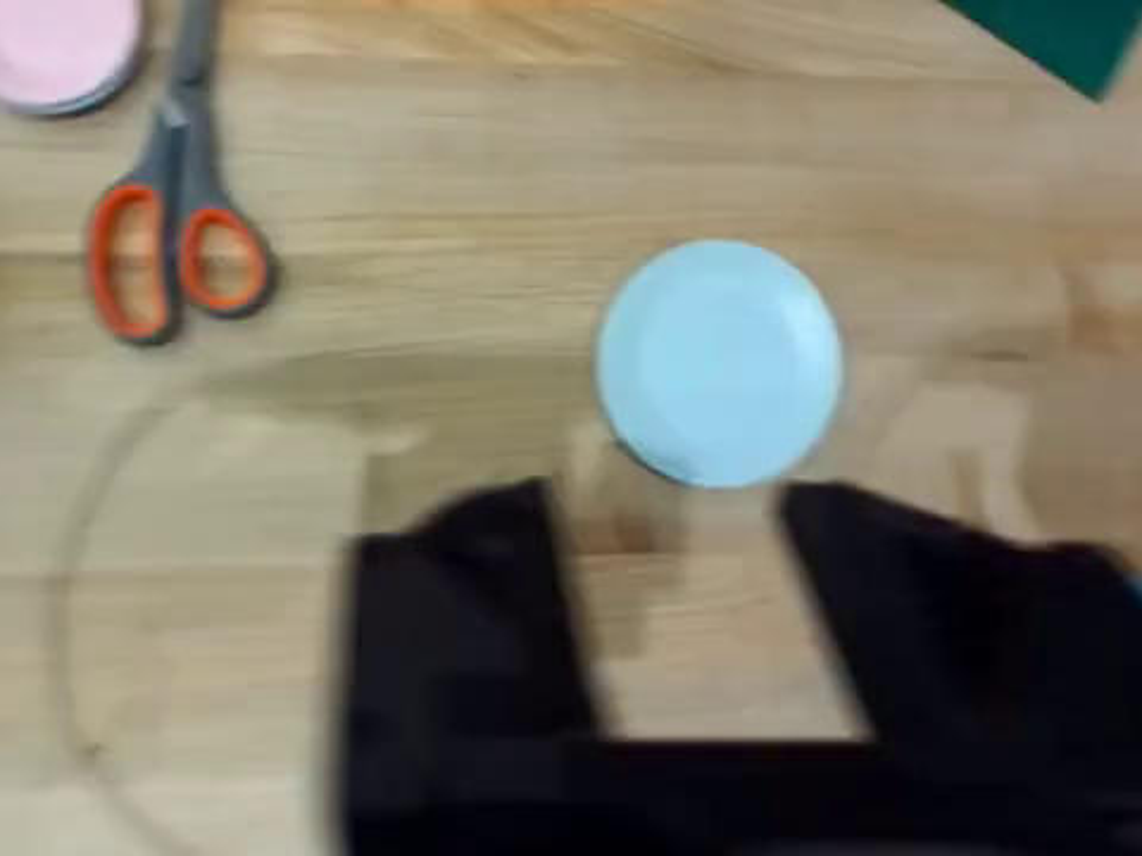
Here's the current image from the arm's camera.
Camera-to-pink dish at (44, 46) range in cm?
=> 37.2
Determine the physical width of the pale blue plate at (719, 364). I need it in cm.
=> 11.7
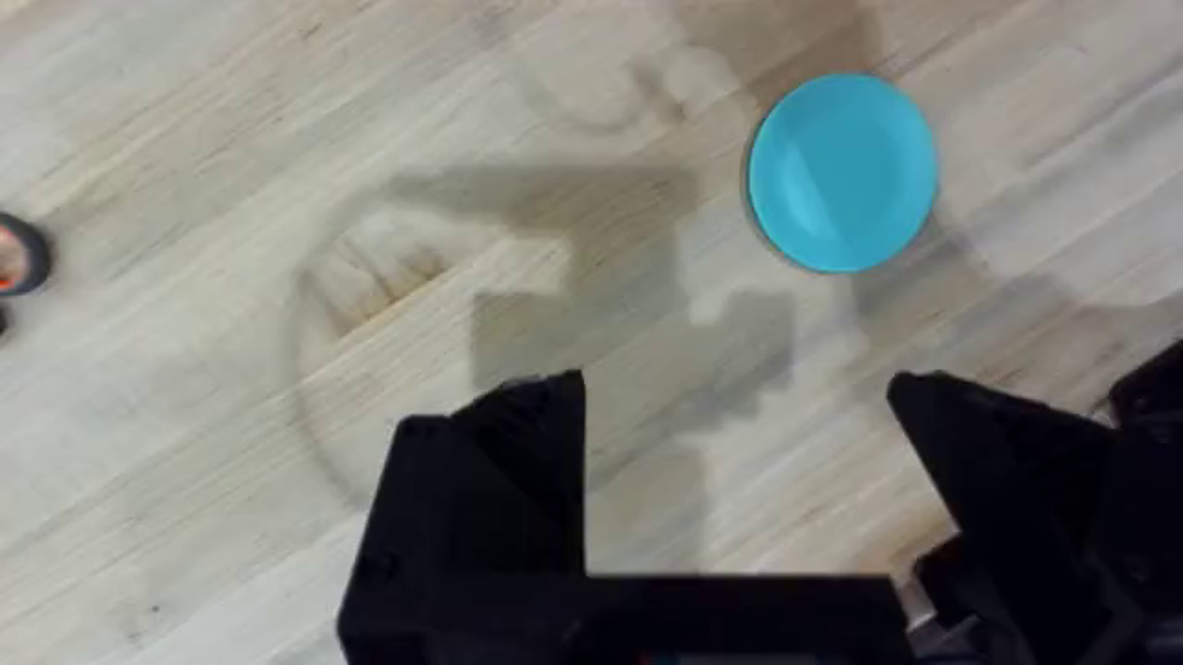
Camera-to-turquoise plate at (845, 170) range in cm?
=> 39.8
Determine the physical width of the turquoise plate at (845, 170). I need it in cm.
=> 11.7
